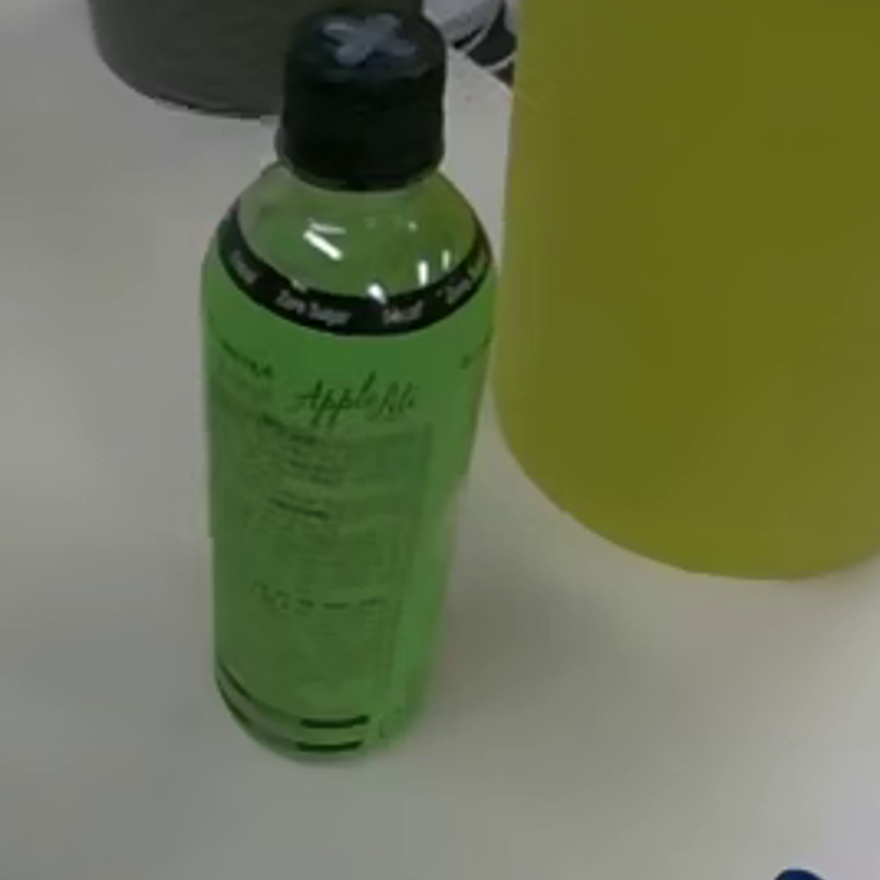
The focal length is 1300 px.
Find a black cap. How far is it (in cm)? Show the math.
Position in the image: (354, 93)
Edges: (360, 8), (360, 189)
Span in the image = 189 - 8 = 181 px
Actual span ~ 3.3 cm
Depth = focal length * actual span / span in the image = 1300 * 3.3 / 181 = 23.7 cm
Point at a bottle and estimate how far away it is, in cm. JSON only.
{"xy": [347, 321], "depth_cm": 25.1}
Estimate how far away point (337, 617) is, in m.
0.318
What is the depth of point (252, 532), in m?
0.303
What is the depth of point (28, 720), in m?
0.378
